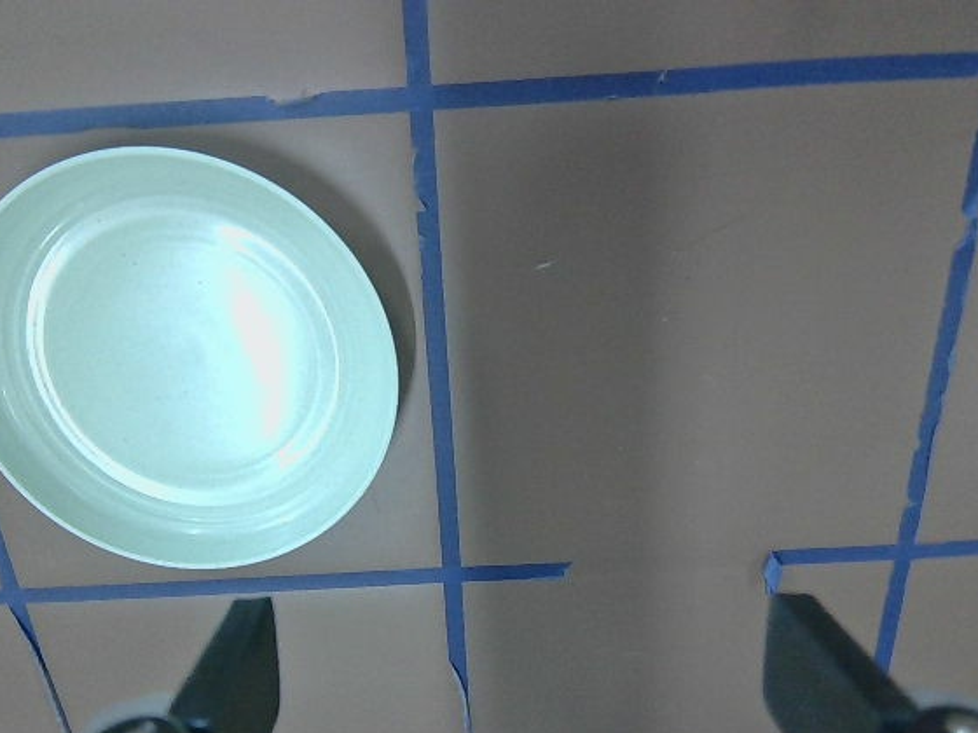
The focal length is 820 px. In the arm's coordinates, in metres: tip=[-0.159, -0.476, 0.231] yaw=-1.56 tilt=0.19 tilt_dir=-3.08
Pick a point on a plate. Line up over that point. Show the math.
Plate: at (173, 356)
Where the gripper would land: (490, 305)
Offset right in the picture ≈ -0.147 m
Offset up in the picture ≈ -0.020 m
Picture right, in the arm's axes = (cos(yaw), sin(yaw)) = (cos(-1.56), sin(-1.56)) = (0.011, -1.000)
Picture up, in the arm's axes = (-sin(yaw), cos(yaw)) = (1.000, 0.011)
Move = offset right × picture right + offset up × picture up = -0.147 × (0.011, -1.000) + (-0.020) × (1.000, 0.011) = (-0.022, 0.147) m
Target = tip + move = (-0.159, -0.476) + (-0.022, 0.147) = (-0.181, -0.329) m
Distance to move = √((-0.022)² + 0.147²) = 0.149 m
Lined up to begin with (within 0.02 m)? 0.149 ≥ 0.02, so no
